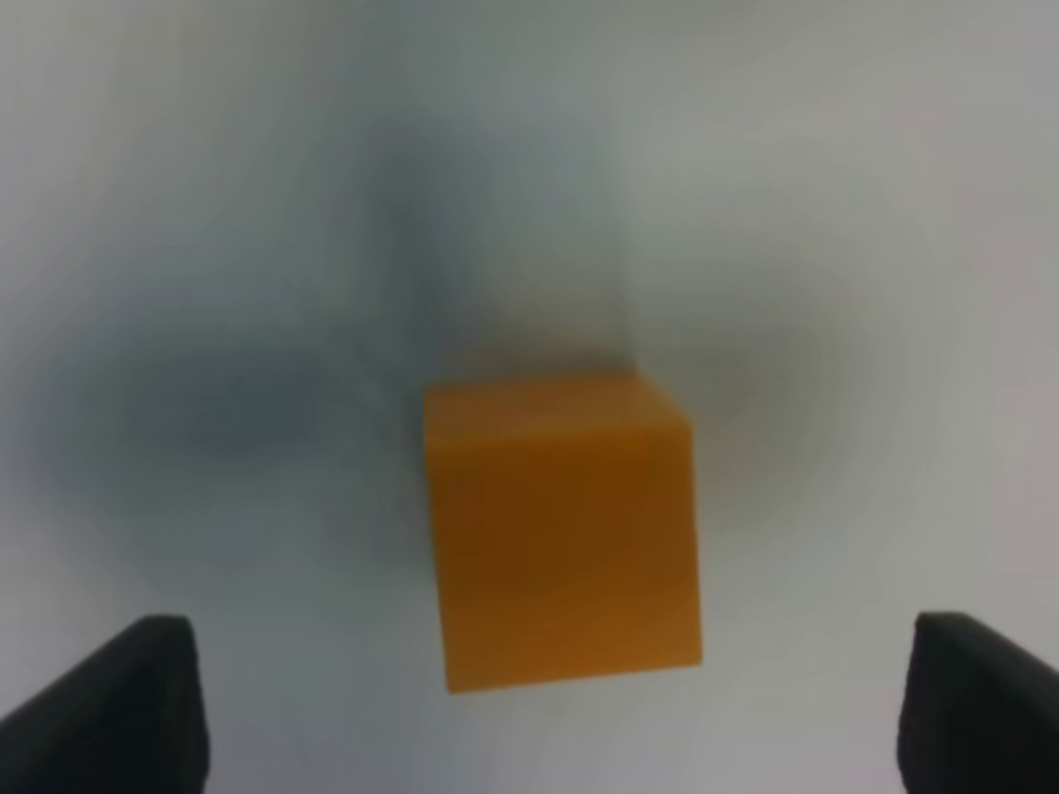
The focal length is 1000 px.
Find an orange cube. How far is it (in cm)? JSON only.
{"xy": [560, 475], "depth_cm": 15.6}
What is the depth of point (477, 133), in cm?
17.7
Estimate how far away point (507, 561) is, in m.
0.158
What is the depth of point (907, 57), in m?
0.182
